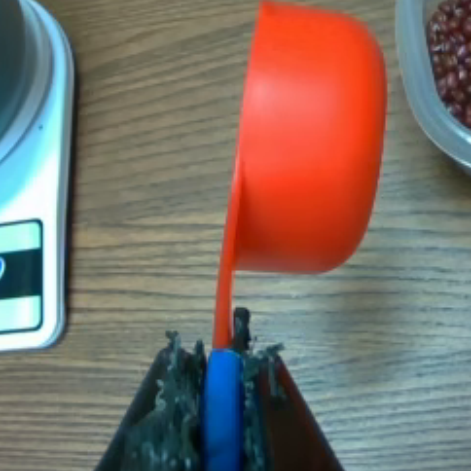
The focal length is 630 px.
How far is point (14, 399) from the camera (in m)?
0.310
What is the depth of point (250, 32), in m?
0.363
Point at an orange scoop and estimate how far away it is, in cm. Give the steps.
Location: (314, 88)
Opposite edges: (234, 172), (375, 192)
Apparent size = √((375 - 234)² + (192 - 172)²) = 142 px
Physical size ≈ 2.9 cm
Depth = focal length · physical size / apparent size = 630 · 2.9 / 142 = 12.9 cm
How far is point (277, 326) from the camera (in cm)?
29.5
